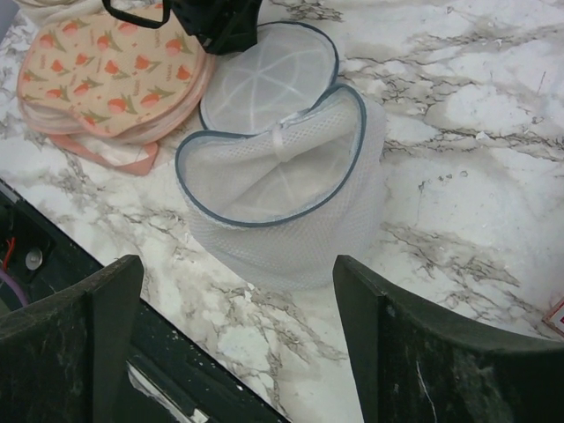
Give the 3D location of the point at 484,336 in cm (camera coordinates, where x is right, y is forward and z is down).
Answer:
(3.7, 7.3, 2.3)

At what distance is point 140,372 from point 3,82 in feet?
1.714

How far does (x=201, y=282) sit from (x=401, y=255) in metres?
0.205

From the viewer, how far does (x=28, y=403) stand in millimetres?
69

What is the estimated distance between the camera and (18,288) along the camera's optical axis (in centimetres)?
48.1

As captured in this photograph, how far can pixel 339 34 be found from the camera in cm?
41.3

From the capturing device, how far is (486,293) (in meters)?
0.324

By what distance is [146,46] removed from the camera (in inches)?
18.18

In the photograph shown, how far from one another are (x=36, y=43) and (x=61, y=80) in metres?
0.088

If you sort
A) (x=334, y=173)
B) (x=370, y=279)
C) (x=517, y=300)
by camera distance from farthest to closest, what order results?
(x=334, y=173) → (x=517, y=300) → (x=370, y=279)

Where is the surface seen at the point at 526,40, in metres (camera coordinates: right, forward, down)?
(0.216, 0.354, -0.152)

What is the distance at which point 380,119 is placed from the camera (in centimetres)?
27.2

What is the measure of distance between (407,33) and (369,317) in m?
0.364

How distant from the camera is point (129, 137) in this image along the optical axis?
439 millimetres

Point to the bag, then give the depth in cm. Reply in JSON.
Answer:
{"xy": [283, 185], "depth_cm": 39.4}

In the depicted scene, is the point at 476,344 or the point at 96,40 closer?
the point at 476,344

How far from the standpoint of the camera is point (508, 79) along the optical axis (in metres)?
0.353

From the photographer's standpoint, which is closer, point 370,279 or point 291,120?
point 370,279
